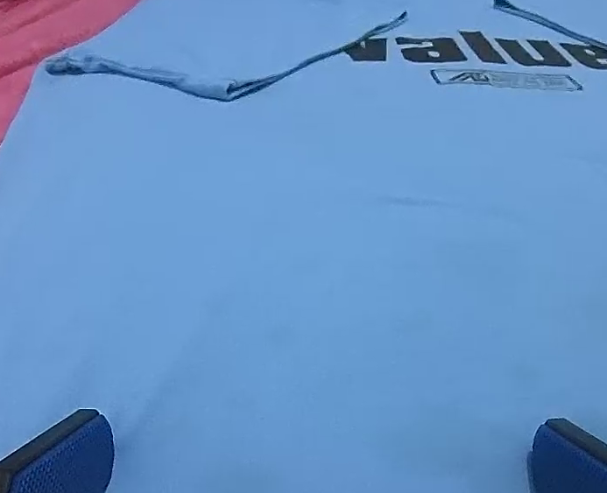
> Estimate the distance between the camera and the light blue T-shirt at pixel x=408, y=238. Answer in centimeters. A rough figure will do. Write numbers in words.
Twenty-one centimetres.
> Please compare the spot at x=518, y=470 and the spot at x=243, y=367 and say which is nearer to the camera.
The spot at x=518, y=470.
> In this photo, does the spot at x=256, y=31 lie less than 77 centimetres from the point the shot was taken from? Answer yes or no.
Yes.
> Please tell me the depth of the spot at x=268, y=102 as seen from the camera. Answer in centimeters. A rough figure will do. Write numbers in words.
Twenty-nine centimetres.
